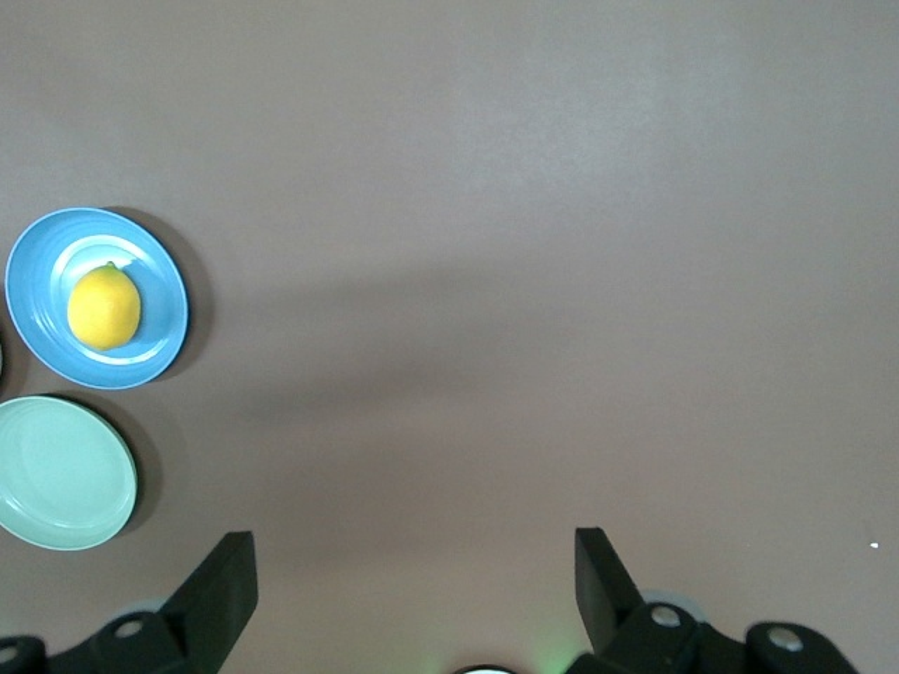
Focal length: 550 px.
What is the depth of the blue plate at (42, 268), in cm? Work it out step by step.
Physical span ≈ 20.0 cm
Edges: (19, 239), (176, 357)
Apparent span = √((176 − 19)² + (357 − 239)²) = 196 px
Depth = focal length × physical span / apparent span = 550 × 20.0 / 196 = 56.1 cm
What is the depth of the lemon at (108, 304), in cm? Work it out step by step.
Physical span ≈ 8.0 cm
Edges: (76, 337), (133, 281)
Apparent span = √((133 − 76)² + (337 − 281)²) = 80 px
Depth = focal length × physical span / apparent span = 550 × 8.0 / 80 = 55.0 cm
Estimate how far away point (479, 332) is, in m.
0.59
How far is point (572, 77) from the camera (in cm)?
52.2
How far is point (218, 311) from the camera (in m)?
0.60
